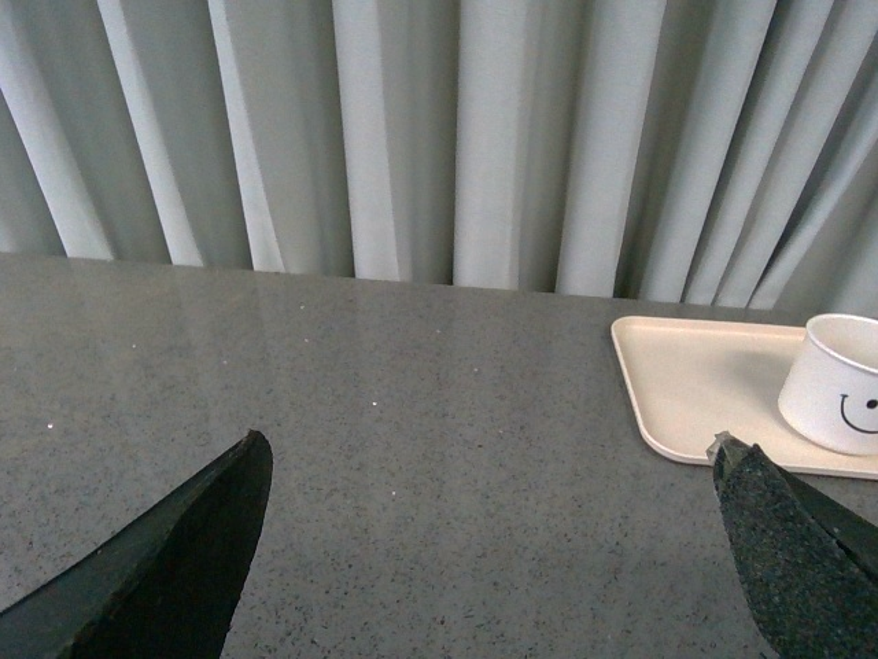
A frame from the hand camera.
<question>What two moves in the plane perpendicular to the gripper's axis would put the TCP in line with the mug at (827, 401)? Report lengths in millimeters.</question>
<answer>right: 287, then down: 178</answer>
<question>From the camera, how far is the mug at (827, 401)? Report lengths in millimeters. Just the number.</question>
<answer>411</answer>
